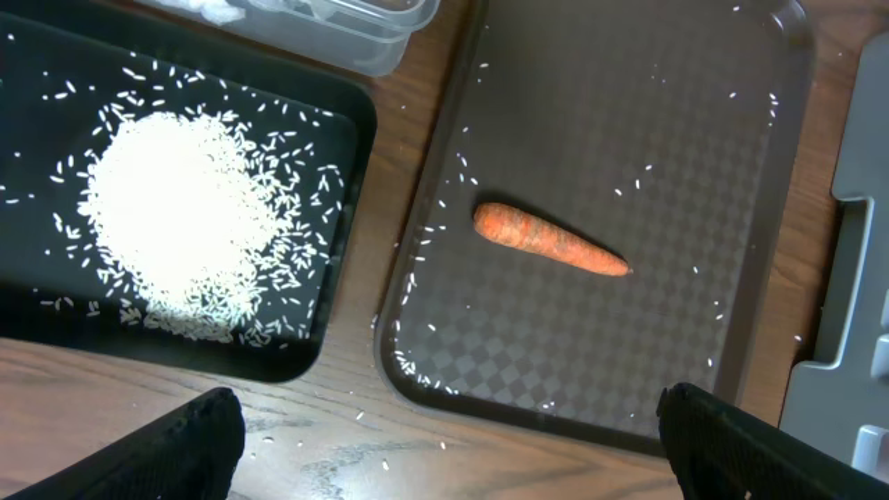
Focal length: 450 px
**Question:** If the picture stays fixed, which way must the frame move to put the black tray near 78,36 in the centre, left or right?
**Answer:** left

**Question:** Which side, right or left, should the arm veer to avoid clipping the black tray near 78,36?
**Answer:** right

